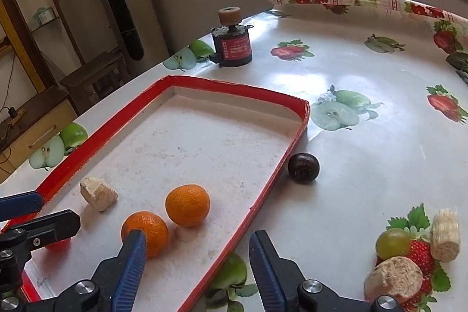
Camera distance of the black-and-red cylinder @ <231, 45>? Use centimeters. 37.0 cm
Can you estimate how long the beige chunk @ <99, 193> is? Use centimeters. 3.9 cm
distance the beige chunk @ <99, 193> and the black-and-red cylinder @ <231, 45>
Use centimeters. 28.7 cm
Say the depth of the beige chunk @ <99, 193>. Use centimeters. 23.4 cm
